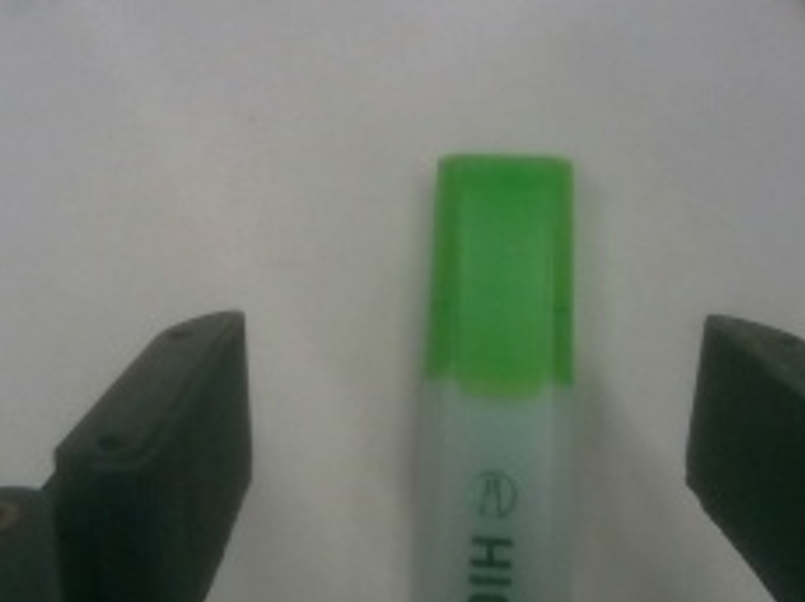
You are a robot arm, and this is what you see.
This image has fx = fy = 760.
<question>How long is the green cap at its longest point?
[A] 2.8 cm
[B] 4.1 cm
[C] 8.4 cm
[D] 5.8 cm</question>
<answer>B</answer>
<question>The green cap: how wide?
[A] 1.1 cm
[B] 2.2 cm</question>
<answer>B</answer>
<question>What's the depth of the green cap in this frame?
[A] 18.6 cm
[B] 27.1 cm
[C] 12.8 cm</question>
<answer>C</answer>
